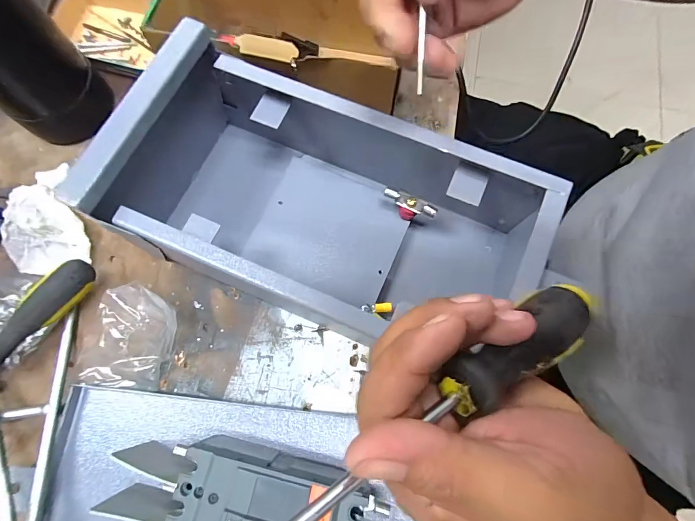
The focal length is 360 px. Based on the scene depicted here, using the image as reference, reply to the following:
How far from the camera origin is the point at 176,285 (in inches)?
13.19

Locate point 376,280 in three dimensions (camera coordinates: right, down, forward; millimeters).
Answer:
(26, 18, 315)

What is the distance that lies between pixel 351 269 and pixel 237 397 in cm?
14.7

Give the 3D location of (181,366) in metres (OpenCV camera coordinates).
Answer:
(-0.146, 0.093, 0.313)

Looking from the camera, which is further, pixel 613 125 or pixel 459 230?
pixel 613 125

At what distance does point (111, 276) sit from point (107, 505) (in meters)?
0.189

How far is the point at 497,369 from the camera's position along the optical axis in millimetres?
158

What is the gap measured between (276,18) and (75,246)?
0.995ft

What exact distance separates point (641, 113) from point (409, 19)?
138.4cm

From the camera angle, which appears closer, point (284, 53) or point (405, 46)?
point (405, 46)

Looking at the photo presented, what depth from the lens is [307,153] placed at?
0.363 meters

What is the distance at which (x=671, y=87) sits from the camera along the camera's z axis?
3.573 feet

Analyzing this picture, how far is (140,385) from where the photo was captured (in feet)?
1.009

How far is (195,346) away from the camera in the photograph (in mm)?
318

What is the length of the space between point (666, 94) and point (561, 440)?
1442mm

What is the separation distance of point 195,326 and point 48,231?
0.538 ft

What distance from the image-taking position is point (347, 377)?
309 millimetres

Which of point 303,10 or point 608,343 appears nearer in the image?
point 608,343

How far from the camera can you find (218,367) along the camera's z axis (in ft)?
1.024

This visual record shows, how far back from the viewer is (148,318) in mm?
279

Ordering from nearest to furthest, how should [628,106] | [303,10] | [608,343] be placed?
[608,343] → [303,10] → [628,106]

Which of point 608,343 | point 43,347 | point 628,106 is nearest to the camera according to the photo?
point 608,343

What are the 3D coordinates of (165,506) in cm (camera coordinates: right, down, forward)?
(-13.0, 17.5, 25.2)
